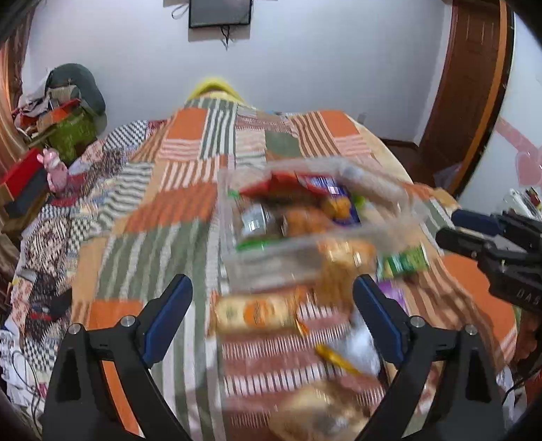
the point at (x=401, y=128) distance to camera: 182.1 centimeters
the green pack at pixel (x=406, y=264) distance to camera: 21.6 centimeters
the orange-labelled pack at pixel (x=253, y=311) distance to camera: 19.5 centimeters
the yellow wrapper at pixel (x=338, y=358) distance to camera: 15.6 centimeters
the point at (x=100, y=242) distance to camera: 29.1 centimeters
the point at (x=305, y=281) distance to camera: 24.1 centimeters
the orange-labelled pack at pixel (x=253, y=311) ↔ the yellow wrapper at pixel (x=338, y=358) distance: 9.2 centimeters
